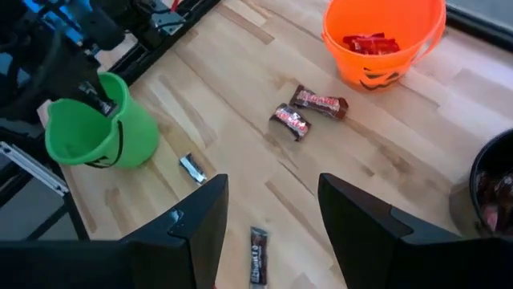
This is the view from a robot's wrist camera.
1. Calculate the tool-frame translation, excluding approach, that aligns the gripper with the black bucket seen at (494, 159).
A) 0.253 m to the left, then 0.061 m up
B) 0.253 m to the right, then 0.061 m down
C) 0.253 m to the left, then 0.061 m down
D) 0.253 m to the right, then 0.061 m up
B
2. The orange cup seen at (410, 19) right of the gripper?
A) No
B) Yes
B
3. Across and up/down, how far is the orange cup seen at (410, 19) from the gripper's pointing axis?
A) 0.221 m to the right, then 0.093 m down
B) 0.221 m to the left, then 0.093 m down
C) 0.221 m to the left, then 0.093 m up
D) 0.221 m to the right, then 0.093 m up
D
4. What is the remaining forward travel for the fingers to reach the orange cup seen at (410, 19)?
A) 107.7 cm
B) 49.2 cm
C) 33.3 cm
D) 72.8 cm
C
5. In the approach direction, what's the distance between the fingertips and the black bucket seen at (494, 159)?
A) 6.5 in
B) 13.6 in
A
